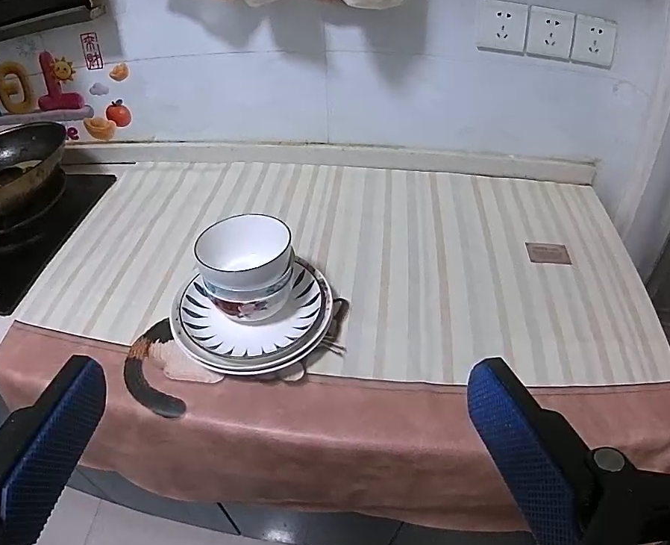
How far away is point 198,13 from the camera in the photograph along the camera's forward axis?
0.730 m

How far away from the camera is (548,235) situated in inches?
30.16

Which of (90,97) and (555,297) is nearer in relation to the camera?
(555,297)

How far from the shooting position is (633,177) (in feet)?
2.470

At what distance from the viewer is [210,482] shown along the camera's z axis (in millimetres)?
608

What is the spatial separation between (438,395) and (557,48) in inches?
25.05

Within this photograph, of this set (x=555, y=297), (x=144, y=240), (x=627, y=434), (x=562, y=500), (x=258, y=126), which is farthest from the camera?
(x=258, y=126)

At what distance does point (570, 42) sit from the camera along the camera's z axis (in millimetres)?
691

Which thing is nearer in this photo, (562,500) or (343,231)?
(562,500)

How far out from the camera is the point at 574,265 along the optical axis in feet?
2.335

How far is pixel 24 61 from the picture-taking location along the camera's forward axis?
80.2 centimetres

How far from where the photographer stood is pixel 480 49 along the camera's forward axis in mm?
731

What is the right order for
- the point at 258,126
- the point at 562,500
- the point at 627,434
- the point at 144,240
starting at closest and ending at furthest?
the point at 562,500 → the point at 627,434 → the point at 144,240 → the point at 258,126

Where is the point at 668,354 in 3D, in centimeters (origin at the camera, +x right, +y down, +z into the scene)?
(50.9, 13.6, 56.2)

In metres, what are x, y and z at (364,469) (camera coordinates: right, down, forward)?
(0.040, 0.241, 0.529)

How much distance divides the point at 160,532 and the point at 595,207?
1.360 metres

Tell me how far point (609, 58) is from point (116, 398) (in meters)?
0.992

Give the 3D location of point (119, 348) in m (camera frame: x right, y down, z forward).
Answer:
(-0.295, 0.111, 0.589)

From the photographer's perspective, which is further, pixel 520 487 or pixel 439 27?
pixel 439 27

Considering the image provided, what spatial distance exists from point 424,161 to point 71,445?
0.882m

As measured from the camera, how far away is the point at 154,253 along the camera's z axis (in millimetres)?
735

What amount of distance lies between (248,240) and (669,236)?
0.759 m

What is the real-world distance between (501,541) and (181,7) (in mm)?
1350
